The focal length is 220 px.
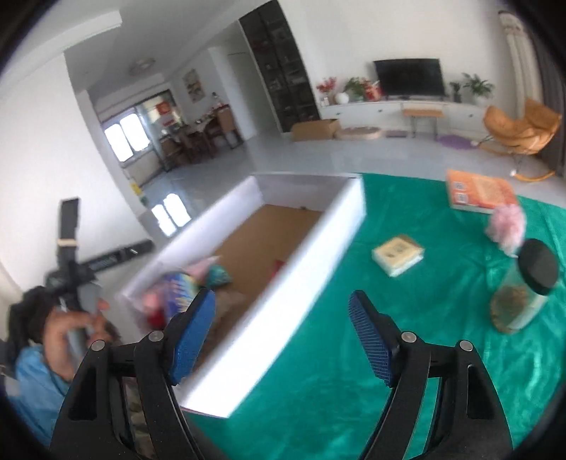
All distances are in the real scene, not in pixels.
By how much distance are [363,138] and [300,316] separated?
236.3cm

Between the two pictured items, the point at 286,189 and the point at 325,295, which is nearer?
the point at 325,295

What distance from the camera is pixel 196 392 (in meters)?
0.178

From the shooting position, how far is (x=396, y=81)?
175.9 centimetres

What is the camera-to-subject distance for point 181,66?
3220mm

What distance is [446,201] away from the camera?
376 millimetres

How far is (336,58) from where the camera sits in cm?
198.5

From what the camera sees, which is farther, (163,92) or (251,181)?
(163,92)

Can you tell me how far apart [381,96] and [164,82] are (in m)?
4.667

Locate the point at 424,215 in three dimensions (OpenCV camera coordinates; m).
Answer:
(0.292, -0.039, 0.373)

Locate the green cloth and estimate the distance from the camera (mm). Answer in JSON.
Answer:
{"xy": [354, 354], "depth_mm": 235}

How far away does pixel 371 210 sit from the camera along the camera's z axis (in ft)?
1.446

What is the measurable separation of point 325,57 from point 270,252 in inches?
111.61

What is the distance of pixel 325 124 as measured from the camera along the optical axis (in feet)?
7.723

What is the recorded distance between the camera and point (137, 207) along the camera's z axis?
265.3 centimetres

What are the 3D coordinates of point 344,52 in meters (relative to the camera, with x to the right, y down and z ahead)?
(0.770, -2.196, 1.881)

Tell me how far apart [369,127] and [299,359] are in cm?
264.3

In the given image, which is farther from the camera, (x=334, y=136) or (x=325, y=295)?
(x=334, y=136)
